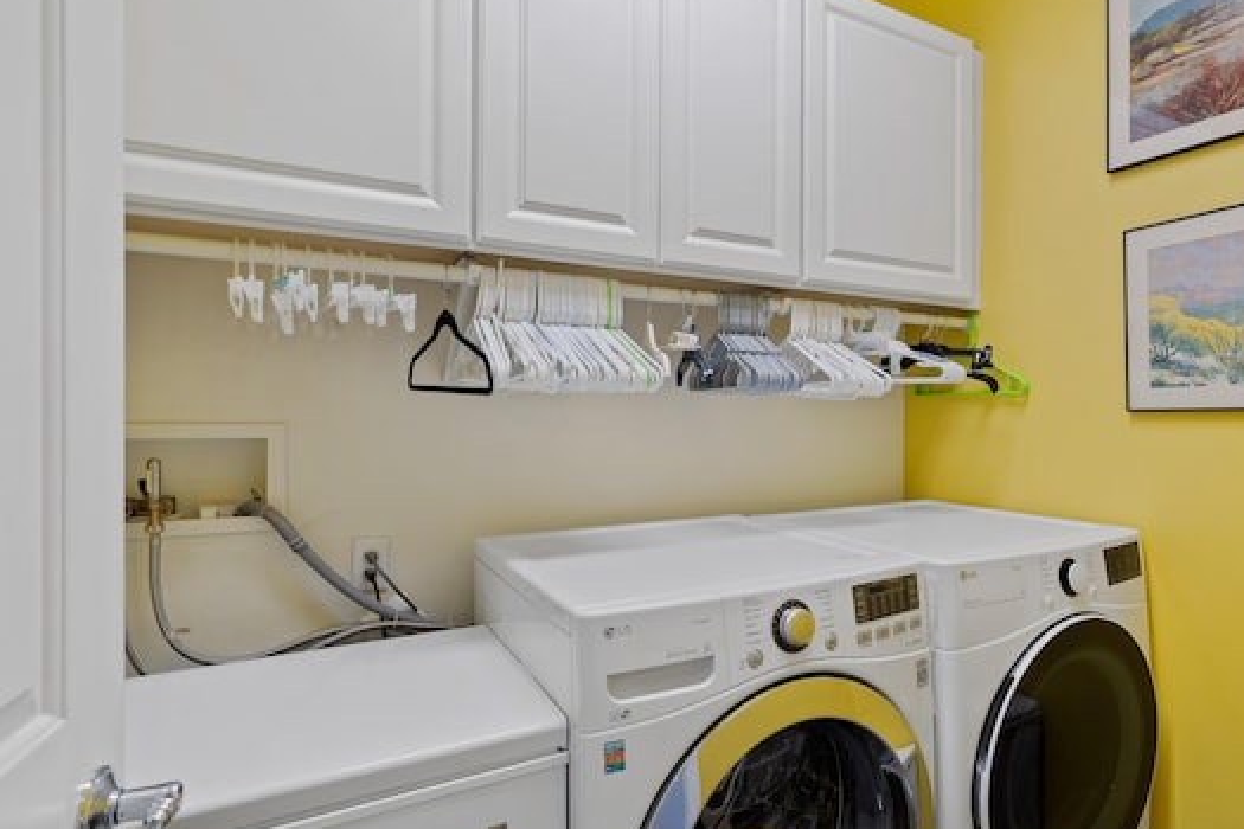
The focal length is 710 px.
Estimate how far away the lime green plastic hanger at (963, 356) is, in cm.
200.4
